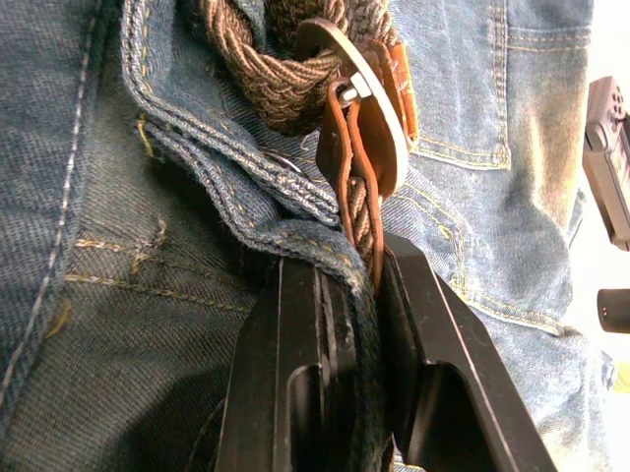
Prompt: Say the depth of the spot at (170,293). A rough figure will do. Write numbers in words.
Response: Eighty-seven millimetres.

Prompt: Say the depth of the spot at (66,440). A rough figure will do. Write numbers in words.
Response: Sixty-nine millimetres.

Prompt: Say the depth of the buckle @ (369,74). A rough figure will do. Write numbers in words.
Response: Seventy-nine millimetres.

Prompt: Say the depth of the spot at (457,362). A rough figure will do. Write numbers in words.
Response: Fifty-seven millimetres.

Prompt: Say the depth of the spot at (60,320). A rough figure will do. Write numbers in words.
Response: Seventy-two millimetres.

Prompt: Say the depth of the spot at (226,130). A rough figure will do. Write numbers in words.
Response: Seventy-eight millimetres.

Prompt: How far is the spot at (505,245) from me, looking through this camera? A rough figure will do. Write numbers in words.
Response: Two hundred twenty-two millimetres.

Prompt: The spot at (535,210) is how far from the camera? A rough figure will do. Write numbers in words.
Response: Two hundred twenty-three millimetres.

